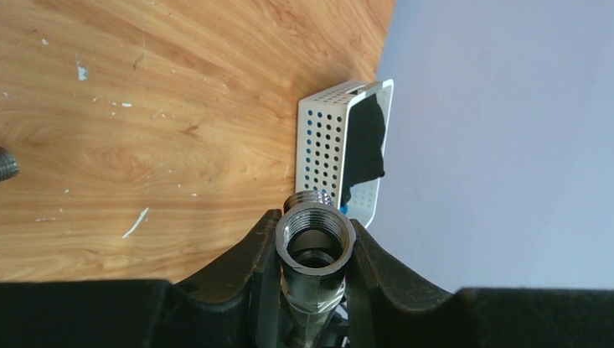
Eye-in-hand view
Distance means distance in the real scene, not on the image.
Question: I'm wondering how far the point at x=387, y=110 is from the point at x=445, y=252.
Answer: about 35.7 cm

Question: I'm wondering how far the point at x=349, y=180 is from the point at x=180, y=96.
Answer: about 34.4 cm

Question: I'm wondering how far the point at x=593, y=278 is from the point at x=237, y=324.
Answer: about 86.2 cm

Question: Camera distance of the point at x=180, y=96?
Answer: about 33.7 cm

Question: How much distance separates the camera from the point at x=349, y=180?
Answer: about 61.3 cm

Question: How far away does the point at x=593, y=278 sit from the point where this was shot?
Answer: about 67.7 cm

